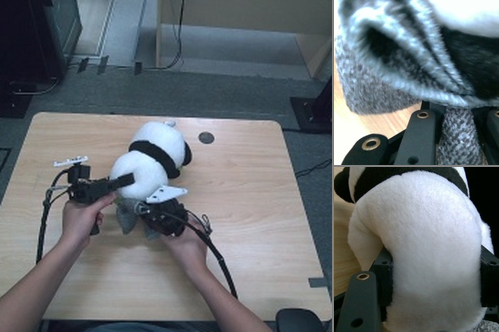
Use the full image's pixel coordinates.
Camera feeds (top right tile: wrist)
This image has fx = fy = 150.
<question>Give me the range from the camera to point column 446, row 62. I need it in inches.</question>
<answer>2.7in</answer>
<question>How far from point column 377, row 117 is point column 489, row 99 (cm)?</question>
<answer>11.7cm</answer>
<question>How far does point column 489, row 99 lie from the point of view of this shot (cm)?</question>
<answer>7.1cm</answer>
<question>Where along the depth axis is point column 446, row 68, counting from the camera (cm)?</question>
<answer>7.0cm</answer>
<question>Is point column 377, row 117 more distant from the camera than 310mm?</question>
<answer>no</answer>
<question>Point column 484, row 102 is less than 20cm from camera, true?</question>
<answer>yes</answer>
